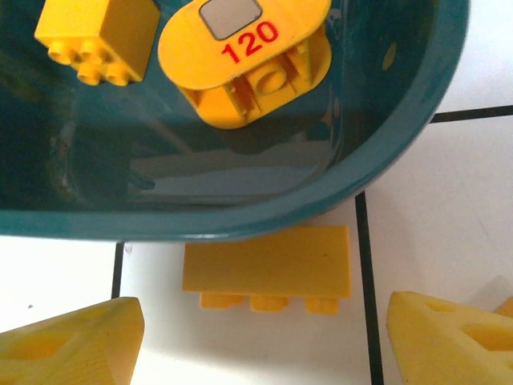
the flat yellow brick camera depth (centimetres):
8.9
gripper advance to level with the yellow block (centimetres):
6.9
sideways and up-down gripper shift to the yellow block (centimetres):
left 6.5, then up 7.3
the flat yellow brick lateral offset from the jaws (centimetres):
right 0.1
